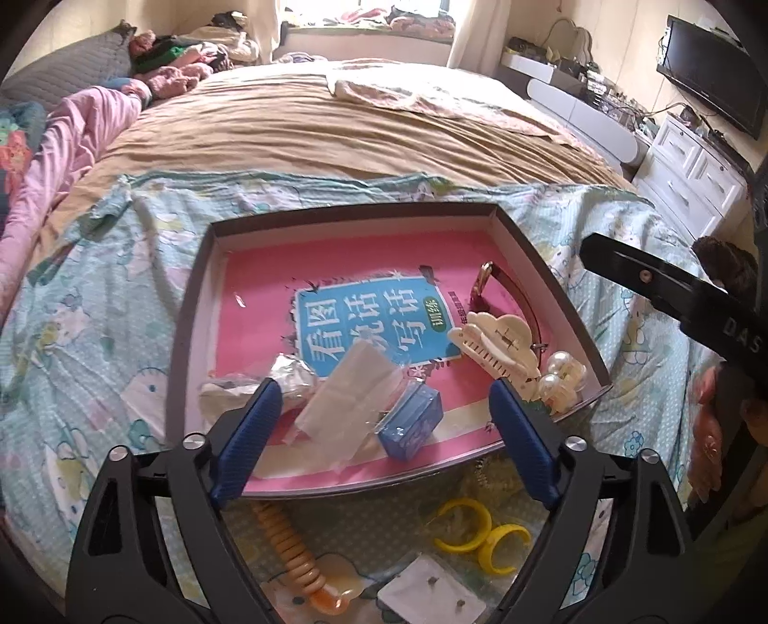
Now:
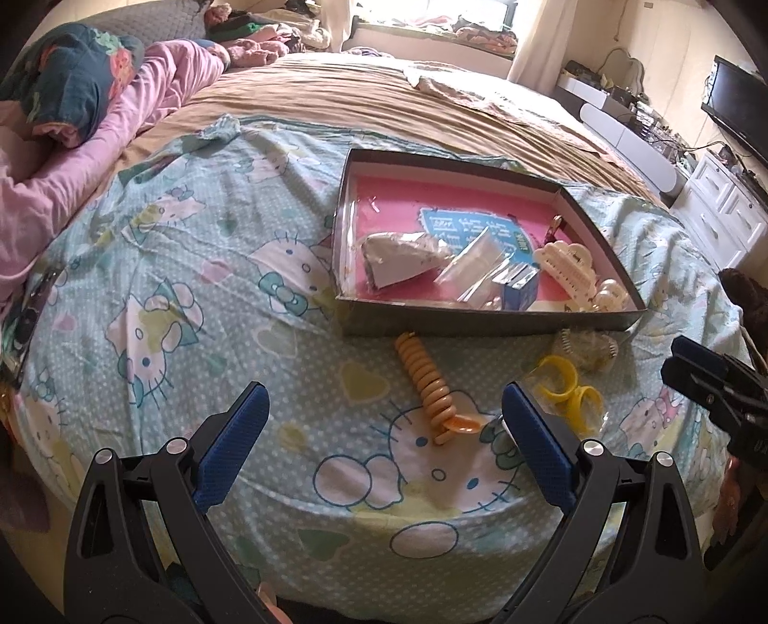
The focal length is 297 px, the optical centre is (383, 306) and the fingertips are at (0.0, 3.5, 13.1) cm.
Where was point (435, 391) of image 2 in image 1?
[299, 567]
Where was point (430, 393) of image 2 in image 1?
[294, 568]
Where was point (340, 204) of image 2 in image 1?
[182, 325]
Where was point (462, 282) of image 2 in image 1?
[321, 432]
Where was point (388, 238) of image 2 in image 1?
[222, 389]
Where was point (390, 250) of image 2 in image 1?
[227, 404]
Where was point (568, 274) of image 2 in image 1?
[496, 361]
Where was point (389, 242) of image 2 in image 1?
[224, 394]
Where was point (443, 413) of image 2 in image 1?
[311, 585]
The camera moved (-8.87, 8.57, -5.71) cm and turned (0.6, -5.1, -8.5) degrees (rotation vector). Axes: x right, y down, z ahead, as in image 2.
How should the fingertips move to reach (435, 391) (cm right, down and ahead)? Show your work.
Match in image 1: (299, 567)
Lens distortion: too large to triangulate
Estimated depth ≈ 16.7 cm
Right of the camera ≈ 3.0 cm
Down from the camera ≈ 5.0 cm
Offset = (right, down, depth) − fingertips = (3.0, 5.0, 16.7) − (0.0, 3.5, 13.1) = (3.0, 1.5, 3.6) cm
Between the fingers? no
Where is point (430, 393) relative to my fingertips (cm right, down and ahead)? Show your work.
Match in image 1: (294, 568)
Lens distortion: too large to triangulate
Estimated depth ≈ 16.8 cm
Right of the camera ≈ 2.8 cm
Down from the camera ≈ 5.1 cm
Offset = (right, down, depth) − fingertips = (2.8, 5.1, 16.8) − (0.0, 3.5, 13.1) = (2.8, 1.6, 3.7) cm
Between the fingers? no
